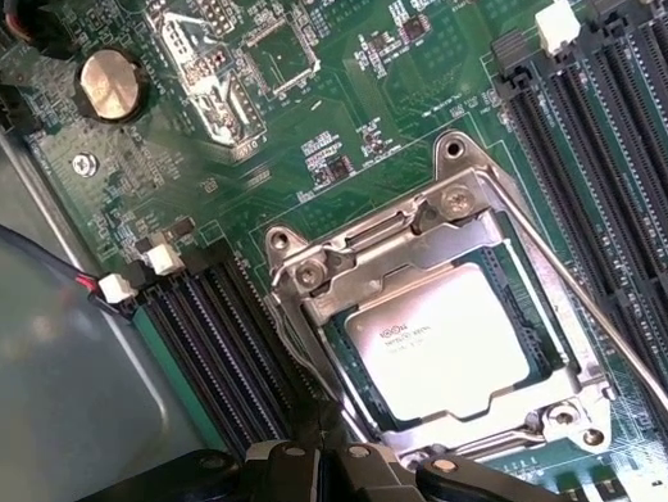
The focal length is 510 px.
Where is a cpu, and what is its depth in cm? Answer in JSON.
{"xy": [444, 342], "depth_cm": 14.5}
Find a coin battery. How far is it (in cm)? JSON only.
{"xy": [112, 84], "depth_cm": 15.2}
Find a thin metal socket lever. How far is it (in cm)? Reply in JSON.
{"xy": [599, 312], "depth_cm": 13.3}
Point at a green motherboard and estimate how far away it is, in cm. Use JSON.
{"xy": [290, 171], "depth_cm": 15.1}
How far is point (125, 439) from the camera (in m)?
0.158
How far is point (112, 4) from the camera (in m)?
0.151
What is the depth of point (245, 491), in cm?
10.3
